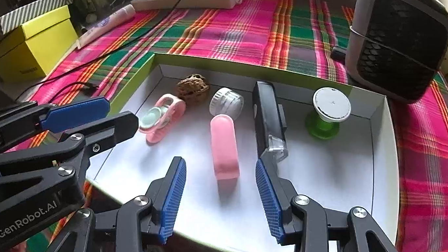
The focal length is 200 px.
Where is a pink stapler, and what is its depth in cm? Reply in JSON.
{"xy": [168, 109], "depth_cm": 17.1}
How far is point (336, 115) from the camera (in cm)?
13.5
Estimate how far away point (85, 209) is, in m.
0.06
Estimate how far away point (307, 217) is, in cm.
6.5
